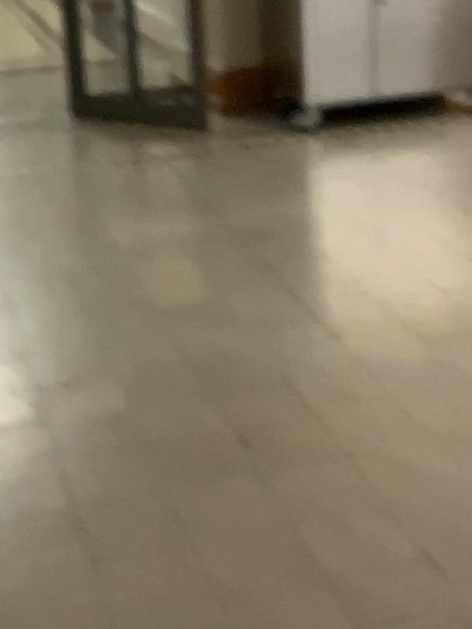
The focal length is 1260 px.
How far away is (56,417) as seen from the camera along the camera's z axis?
10.0 feet

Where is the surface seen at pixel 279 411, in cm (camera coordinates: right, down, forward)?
(10, 23, 303)

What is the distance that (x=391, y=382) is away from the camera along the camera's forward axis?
10.3 ft

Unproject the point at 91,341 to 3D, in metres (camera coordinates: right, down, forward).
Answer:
(-0.40, 0.07, 3.49)

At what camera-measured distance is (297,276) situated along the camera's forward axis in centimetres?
386

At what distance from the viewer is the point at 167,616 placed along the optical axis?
232 cm

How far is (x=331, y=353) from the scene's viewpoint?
10.9ft

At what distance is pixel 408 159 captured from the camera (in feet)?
16.1

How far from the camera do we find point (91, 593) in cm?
238

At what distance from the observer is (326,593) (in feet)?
7.75

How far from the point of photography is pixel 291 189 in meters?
4.68
